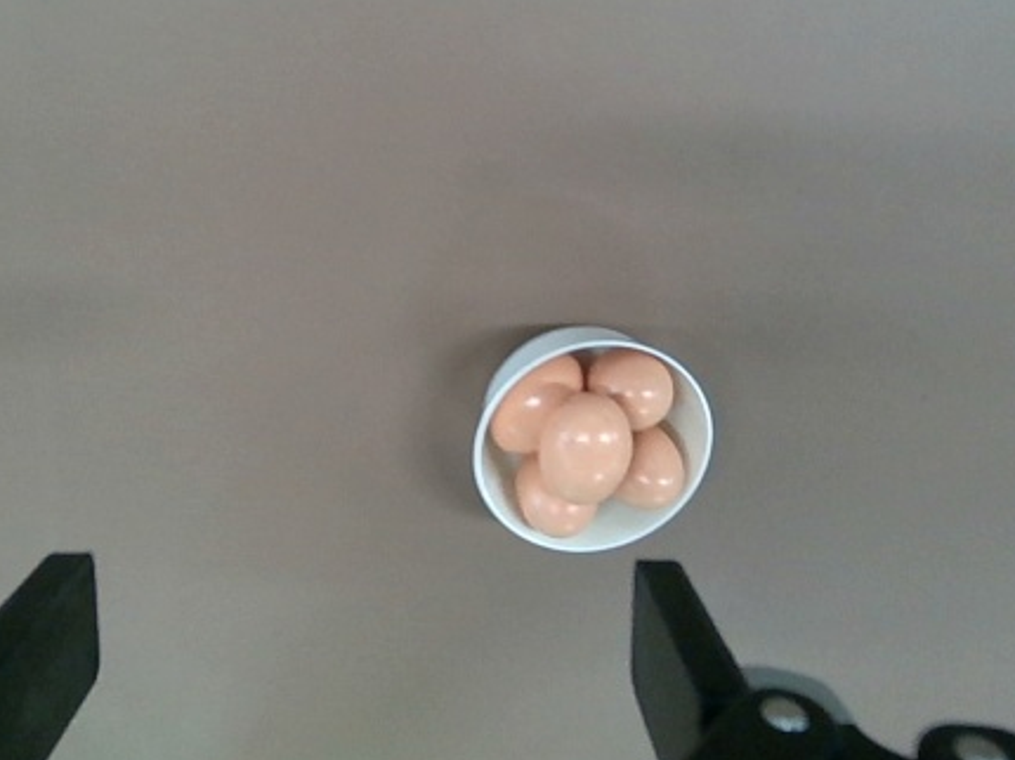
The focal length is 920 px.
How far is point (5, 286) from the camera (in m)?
0.447
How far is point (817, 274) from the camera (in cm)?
48.3
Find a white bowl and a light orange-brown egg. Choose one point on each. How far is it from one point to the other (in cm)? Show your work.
White bowl: pixel (619, 525), depth ≈ 47.2 cm
Light orange-brown egg: pixel (633, 378), depth ≈ 44.4 cm
Offset in the image plane ≈ 8.0 cm
Depth offset = 47.2 − 44.4 = 2.8 cm
Total distance = √(offset in the image plane² + depth offset²) = √(8.0² + 2.8²) = 8.5 cm
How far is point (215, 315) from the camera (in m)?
0.461
